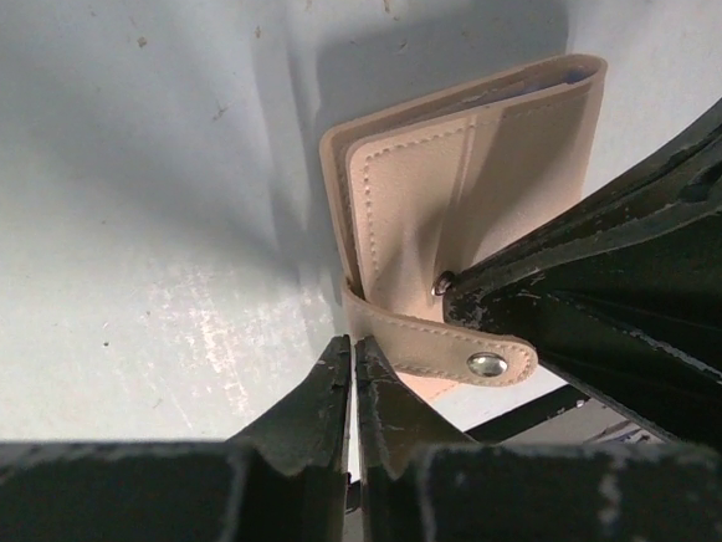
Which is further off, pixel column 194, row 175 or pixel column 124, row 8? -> pixel column 194, row 175
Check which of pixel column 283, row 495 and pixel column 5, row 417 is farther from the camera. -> pixel column 5, row 417
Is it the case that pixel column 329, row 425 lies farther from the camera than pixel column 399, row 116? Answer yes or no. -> no
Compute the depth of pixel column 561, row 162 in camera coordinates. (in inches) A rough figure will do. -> 6
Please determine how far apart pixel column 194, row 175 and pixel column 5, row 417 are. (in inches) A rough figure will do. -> 3
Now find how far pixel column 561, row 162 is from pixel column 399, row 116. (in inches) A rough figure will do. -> 2
